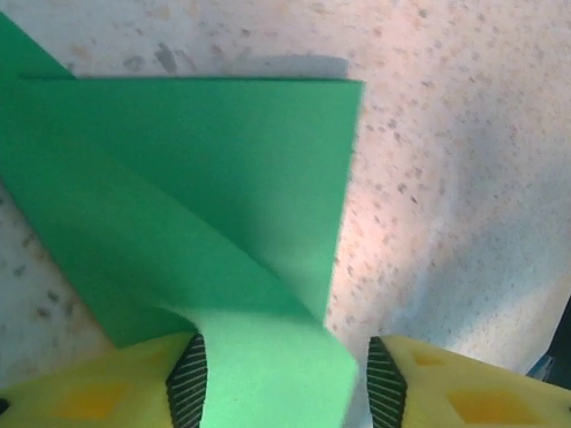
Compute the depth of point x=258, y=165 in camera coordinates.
4 in
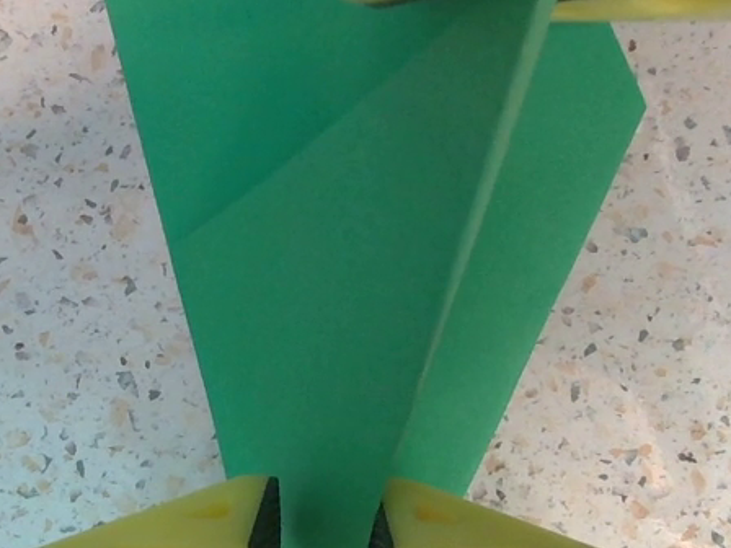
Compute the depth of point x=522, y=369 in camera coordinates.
5 in
